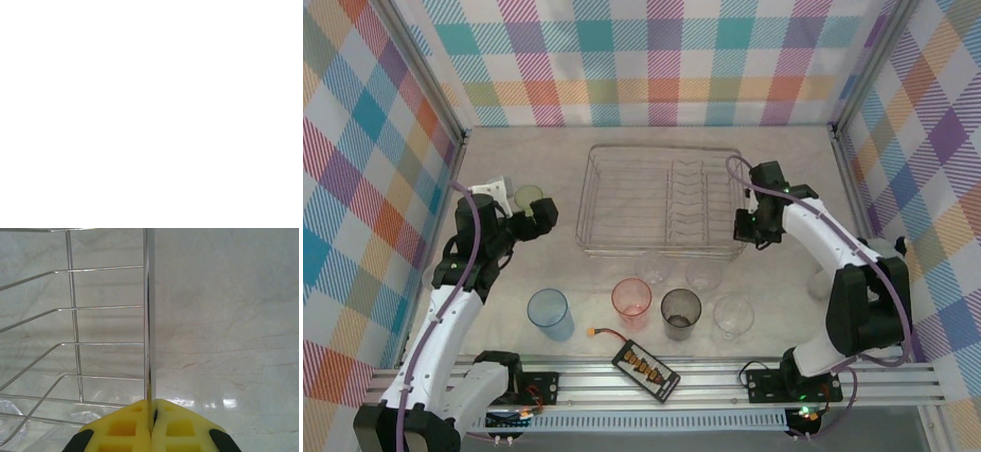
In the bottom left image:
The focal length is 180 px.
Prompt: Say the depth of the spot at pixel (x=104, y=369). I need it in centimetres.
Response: 19.1 cm

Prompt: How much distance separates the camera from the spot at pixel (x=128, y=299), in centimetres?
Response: 17.2 cm

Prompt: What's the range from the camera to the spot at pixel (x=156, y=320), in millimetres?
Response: 170 mm

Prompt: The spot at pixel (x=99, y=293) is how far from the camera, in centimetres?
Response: 17.6 cm

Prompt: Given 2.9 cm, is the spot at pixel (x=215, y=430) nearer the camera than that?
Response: nope

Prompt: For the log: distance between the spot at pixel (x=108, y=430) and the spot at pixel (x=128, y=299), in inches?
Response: 5.0 in

